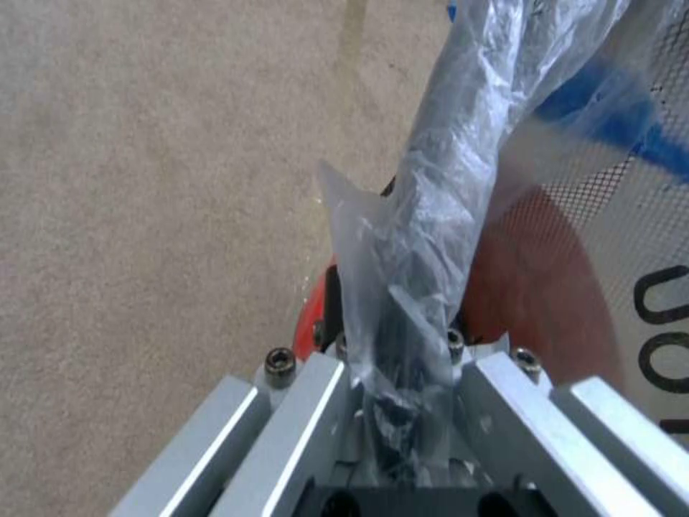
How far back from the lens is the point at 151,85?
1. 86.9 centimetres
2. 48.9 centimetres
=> 2
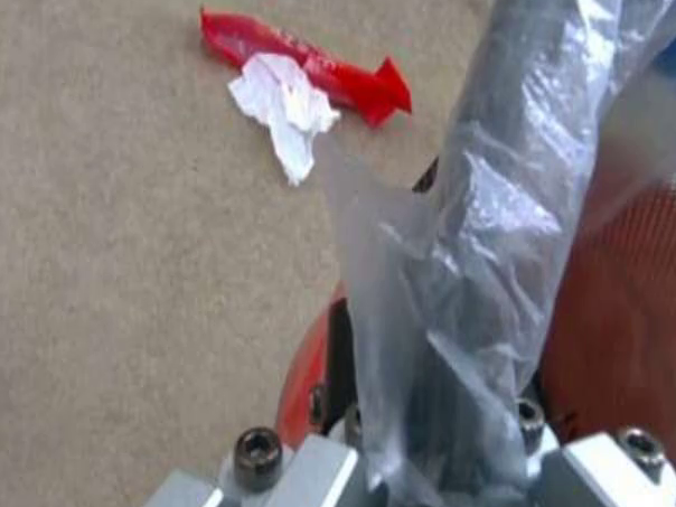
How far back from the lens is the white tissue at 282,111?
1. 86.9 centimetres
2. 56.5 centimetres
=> 2
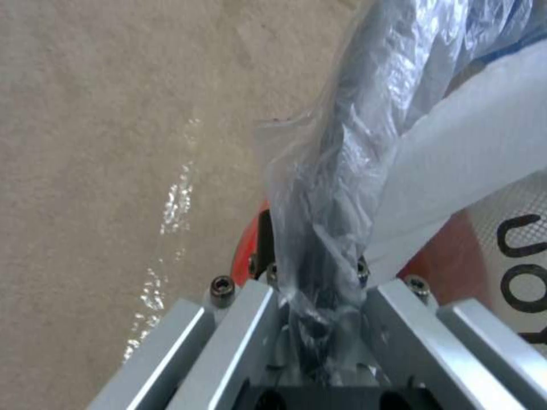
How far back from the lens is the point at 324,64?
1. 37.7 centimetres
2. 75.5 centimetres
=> 2
